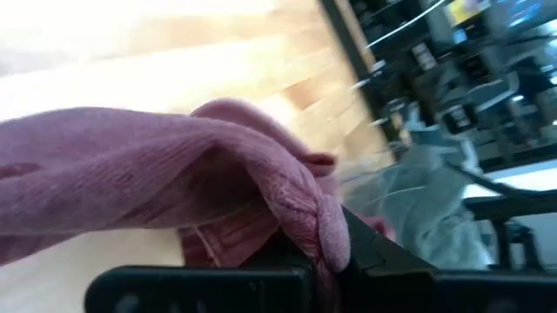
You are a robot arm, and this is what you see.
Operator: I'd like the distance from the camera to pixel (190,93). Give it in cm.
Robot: about 33.7 cm
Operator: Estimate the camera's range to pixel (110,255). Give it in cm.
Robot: about 23.5 cm
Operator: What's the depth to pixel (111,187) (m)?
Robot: about 0.093 m
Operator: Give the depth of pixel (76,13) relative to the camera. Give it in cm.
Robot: about 26.7 cm
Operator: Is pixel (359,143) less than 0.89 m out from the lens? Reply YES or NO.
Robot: YES
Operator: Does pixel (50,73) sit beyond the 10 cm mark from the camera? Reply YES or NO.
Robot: YES
